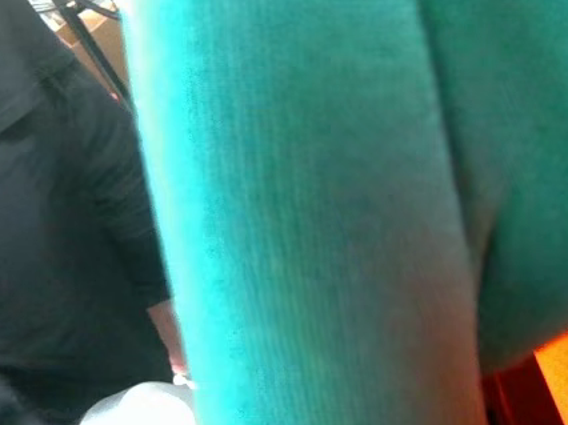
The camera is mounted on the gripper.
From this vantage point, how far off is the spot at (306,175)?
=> 0.053 m.
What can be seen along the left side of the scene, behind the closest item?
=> A person in dark clothing.
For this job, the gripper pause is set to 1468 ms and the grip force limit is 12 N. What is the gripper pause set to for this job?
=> 1468 ms.
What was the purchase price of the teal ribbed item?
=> The price of that item cannot be determined from the photo.
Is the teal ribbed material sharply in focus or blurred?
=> It is blurred.
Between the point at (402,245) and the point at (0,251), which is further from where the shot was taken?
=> The farther one is the point at (0,251).
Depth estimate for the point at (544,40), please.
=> Roughly 0.060 m from the viewpoint.
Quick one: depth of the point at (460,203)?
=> It's 0.060 m away.
